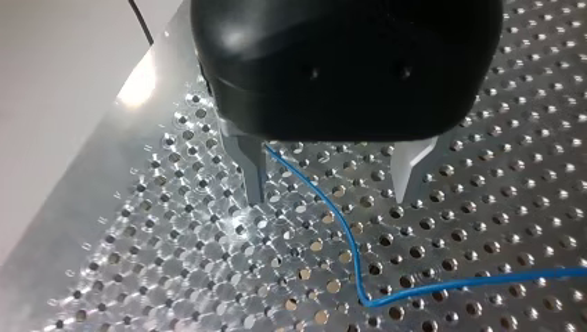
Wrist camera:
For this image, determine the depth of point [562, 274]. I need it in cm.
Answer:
24.7 cm
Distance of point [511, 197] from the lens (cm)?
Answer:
26.9 cm
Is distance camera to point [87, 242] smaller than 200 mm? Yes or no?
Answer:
no
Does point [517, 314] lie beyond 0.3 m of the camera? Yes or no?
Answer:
no
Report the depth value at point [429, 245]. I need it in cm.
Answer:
26.3 cm
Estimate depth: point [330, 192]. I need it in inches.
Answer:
11.1 in
